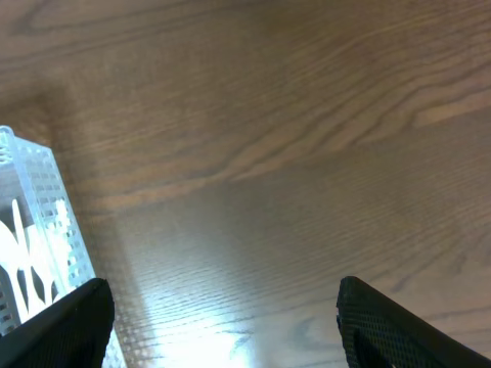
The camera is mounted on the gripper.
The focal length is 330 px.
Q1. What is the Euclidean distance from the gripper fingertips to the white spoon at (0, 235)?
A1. 37.5 cm

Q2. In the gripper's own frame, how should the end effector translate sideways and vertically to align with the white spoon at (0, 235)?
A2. 25.0 cm to the left, 14.0 cm down

